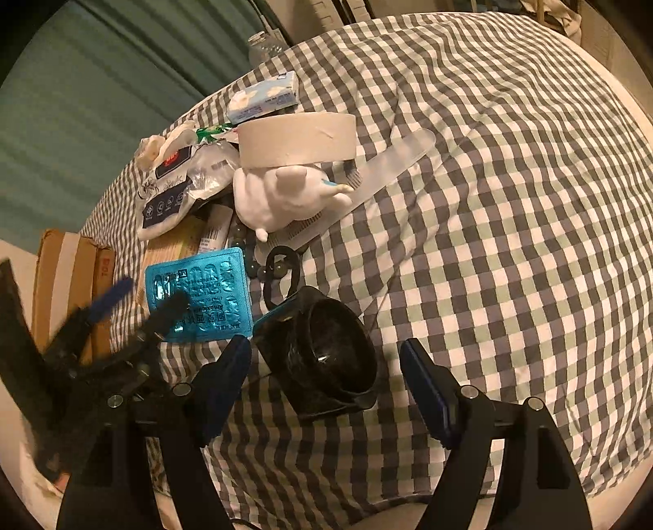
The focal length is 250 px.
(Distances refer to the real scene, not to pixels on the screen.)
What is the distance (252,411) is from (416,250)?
15.6 centimetres

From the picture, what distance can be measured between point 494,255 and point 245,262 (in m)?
0.171

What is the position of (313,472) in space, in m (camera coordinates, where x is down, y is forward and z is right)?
(0.128, 0.124, -0.009)

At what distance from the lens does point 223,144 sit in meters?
0.165

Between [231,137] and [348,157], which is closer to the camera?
[348,157]

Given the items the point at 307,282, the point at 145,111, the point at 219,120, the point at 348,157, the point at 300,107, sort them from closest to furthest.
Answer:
the point at 348,157, the point at 307,282, the point at 300,107, the point at 219,120, the point at 145,111

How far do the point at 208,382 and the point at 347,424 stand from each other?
96 mm

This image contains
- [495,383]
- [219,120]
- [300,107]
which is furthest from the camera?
[219,120]

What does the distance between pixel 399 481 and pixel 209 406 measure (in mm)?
119

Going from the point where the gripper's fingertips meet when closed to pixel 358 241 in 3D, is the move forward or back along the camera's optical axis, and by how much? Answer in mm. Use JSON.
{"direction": "forward", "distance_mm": 26}

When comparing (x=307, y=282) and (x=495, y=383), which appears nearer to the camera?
(x=495, y=383)

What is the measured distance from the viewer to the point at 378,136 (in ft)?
0.546

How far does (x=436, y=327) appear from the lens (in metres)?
0.130

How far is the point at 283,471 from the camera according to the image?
13.2 centimetres

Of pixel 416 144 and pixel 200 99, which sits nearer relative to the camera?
pixel 416 144

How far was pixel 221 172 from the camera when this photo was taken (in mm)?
158

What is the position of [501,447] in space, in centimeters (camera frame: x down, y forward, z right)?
(10.1, 9.2, 10.1)

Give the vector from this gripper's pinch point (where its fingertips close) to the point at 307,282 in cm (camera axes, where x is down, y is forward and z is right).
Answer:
(-3.1, 3.5, -1.4)

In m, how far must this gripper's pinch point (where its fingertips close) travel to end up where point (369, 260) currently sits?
0.054

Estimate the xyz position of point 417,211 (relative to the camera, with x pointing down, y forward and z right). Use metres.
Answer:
(-0.037, 0.140, 0.053)

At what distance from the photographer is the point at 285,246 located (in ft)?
0.563

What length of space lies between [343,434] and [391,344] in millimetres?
64

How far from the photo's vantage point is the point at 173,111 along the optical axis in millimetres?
1257

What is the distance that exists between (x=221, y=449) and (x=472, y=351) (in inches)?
7.81

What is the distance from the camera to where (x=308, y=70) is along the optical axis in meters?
0.196

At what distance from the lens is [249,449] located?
5.76 inches

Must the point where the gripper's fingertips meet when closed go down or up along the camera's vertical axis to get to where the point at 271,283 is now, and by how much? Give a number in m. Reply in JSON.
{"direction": "up", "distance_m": 0.029}
